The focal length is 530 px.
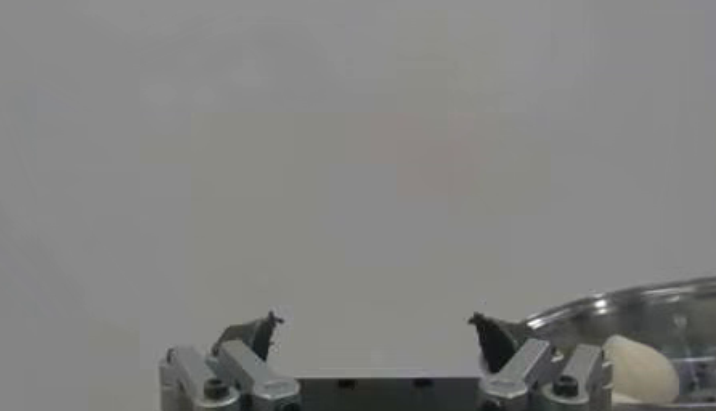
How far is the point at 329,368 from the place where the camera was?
0.679m

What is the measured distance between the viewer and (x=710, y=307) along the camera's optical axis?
471mm

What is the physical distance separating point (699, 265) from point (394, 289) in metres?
0.399

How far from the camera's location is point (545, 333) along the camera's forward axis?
491mm

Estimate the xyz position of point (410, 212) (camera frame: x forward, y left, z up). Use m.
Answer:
(0.672, -0.065, -0.009)

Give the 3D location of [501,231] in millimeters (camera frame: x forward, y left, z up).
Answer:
(678, -183, -34)

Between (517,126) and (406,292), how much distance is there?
0.833ft

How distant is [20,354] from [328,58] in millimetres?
539

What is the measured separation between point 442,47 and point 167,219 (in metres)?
0.405

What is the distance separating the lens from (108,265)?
2.153 feet

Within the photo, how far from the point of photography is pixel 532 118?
672mm

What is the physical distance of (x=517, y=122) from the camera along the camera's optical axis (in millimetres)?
672

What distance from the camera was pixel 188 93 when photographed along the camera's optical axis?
649 millimetres

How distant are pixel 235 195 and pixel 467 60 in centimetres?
33.7

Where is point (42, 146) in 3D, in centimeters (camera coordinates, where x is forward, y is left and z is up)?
(64.4, 39.2, 7.3)

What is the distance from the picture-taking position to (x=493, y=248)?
679 mm

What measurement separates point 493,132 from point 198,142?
37.1 centimetres

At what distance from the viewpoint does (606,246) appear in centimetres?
68.4
